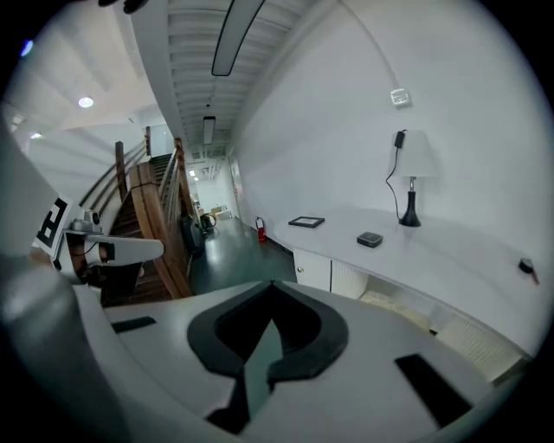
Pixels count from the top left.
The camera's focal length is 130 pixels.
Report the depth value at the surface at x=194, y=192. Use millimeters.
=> Around 3882 mm.
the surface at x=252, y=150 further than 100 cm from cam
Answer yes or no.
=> Yes
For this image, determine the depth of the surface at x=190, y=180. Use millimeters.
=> Roughly 3752 mm from the viewpoint.
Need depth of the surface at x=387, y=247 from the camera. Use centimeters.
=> Looks like 32.2 cm.
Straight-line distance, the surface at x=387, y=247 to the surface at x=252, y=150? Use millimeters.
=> Best guess: 2225 mm.
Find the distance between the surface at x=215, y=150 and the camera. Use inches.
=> That's 143.6 in.
